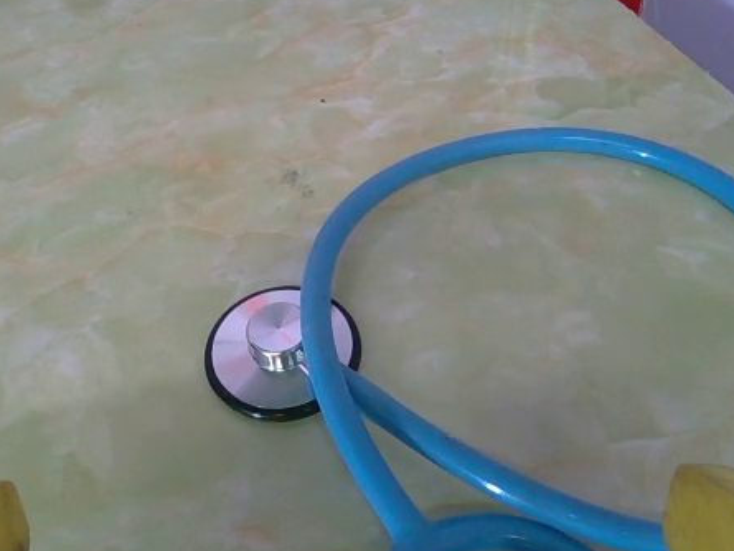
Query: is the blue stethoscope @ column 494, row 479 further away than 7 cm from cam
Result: yep
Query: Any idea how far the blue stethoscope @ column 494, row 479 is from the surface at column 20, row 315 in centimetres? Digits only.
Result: 15.6
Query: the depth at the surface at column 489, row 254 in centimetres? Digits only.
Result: 21.9
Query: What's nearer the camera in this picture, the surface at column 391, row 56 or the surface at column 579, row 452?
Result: surface at column 579, row 452
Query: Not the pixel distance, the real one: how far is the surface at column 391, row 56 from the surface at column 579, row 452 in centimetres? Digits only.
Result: 20.3
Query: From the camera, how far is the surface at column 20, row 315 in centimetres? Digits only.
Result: 20.4
